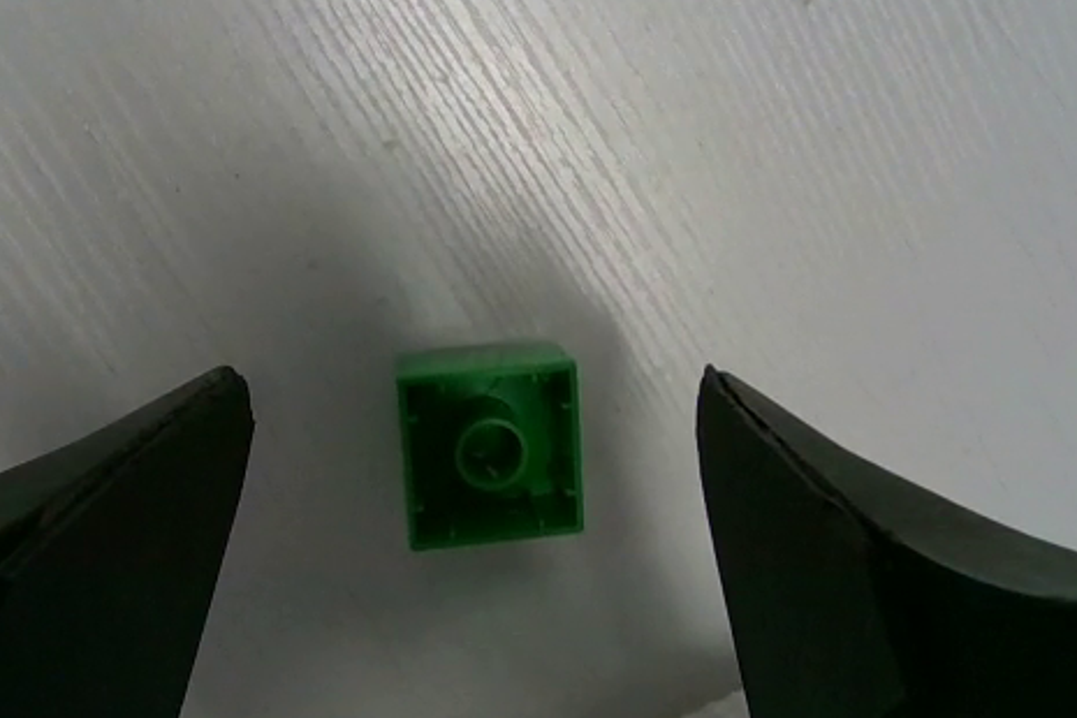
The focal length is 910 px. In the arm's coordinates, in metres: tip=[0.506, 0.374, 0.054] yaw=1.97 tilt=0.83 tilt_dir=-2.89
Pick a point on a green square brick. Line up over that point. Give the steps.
Green square brick: at (492, 445)
Spot straight below the gripper: (465, 379)
Gap right in the picture ≈ 0.006 m
Gap up in the picture ≈ -0.012 m
Picture right, in the arm's axes = (cos(yaw), sin(yaw)) = (cos(1.97), sin(1.97)) = (-0.389, 0.921)
Picture up, in the arm's axes = (-sin(yaw), cos(yaw)) = (-0.921, -0.389)
Move = gap right · picture right + gap up · picture up = 0.006 · (-0.389, 0.921) + (-0.012) · (-0.921, -0.389) = (0.009, 0.010) m
New position = tip + move = (0.506, 0.374) + (0.009, 0.010) = (0.515, 0.384) m
Length of the move = √(0.009² + 0.010²) = 0.013 m
Lined up before moving (within 0.02 m)? 0.013 < 0.02, so yes
